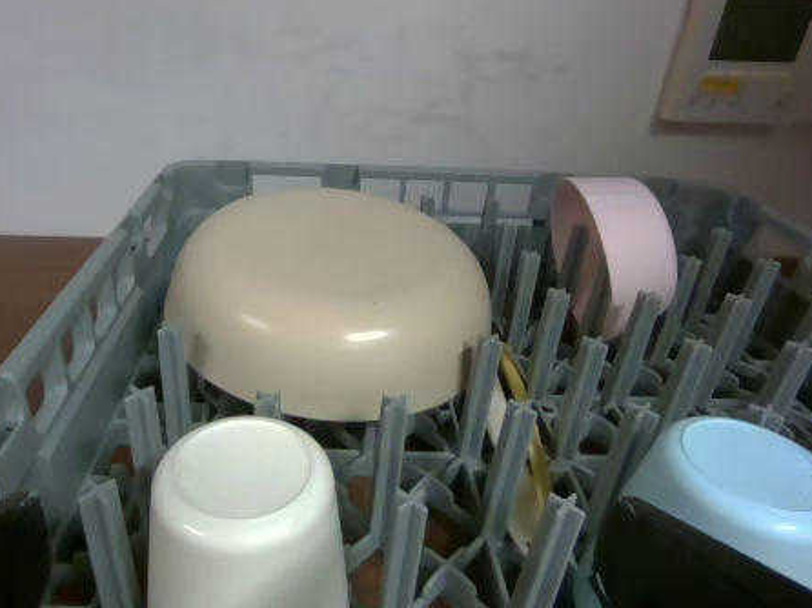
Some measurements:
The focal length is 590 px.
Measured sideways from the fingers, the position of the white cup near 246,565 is 2.2 centimetres left.
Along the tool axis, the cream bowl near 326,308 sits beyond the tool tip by 19.4 centimetres.
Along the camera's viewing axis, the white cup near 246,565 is 16.8 centimetres out.
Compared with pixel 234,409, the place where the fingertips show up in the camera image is lower.
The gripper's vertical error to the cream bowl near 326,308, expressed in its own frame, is 5.1 centimetres down.
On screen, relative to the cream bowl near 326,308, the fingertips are lower.
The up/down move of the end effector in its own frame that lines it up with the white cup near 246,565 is 6.5 centimetres down.
